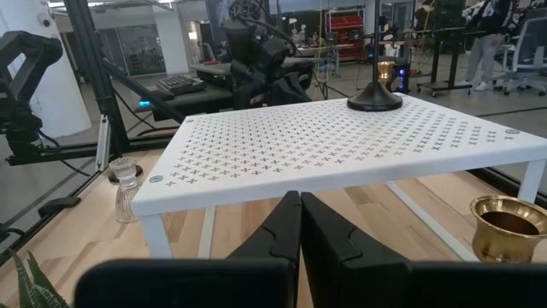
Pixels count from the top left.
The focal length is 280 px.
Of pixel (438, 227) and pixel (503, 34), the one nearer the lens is pixel (438, 227).
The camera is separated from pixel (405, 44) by 139.6 inches.
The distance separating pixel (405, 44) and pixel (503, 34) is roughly 39.9 inches.
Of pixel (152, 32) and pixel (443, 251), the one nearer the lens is pixel (443, 251).
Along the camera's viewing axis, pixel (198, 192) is 7.7 inches out.
